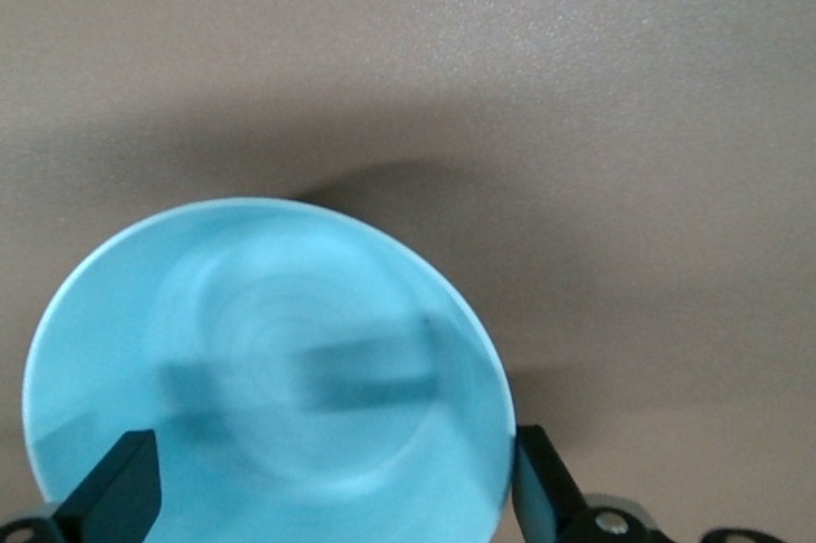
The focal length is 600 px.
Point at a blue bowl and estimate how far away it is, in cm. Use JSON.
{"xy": [315, 379], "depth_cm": 18.5}
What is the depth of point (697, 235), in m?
0.17
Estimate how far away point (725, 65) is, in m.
0.16
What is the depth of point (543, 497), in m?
0.12
